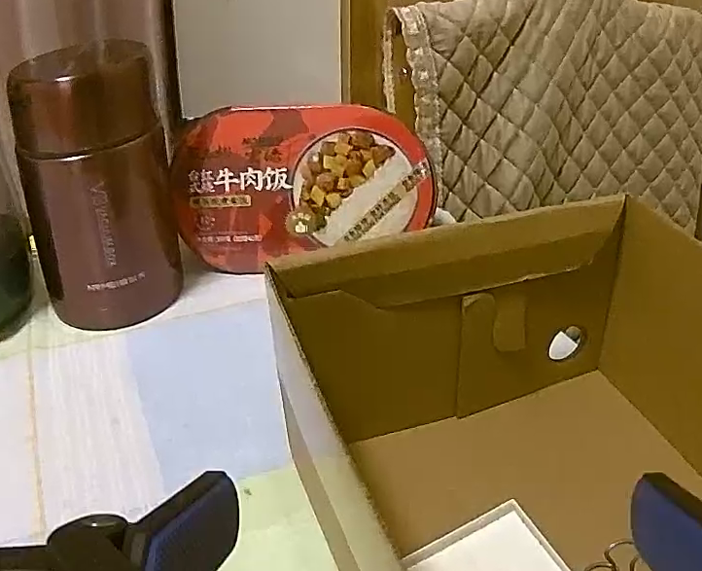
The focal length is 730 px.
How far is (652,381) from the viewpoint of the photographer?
407mm

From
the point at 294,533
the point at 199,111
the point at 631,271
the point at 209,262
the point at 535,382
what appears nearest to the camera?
the point at 294,533

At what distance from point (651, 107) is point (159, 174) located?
0.54 meters

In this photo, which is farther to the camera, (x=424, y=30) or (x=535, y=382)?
(x=424, y=30)

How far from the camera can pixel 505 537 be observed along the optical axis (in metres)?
0.33

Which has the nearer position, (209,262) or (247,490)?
(247,490)

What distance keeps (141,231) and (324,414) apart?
12.11 inches

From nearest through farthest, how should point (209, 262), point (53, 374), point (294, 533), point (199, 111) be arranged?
point (294, 533), point (53, 374), point (209, 262), point (199, 111)

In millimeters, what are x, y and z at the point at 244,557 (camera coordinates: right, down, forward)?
(-57, 138, 350)

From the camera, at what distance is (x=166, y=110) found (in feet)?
4.56

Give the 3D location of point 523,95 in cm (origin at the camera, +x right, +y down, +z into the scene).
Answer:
(16.4, -18.5, 67.4)

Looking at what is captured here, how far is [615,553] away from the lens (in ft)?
1.10

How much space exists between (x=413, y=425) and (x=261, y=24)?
1.977ft

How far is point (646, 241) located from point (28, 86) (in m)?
0.41

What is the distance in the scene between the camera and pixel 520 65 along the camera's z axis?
66.4 centimetres

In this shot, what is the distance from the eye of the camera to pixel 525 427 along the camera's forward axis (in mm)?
421

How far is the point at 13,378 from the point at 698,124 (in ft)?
2.50

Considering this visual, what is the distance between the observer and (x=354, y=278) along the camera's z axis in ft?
1.18

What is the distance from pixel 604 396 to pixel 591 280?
81 mm

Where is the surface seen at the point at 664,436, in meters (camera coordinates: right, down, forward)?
(0.188, 0.091, 0.404)

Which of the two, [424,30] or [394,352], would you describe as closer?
[394,352]

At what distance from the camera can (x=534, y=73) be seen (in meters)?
0.67

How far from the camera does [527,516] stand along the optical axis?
36.3 cm
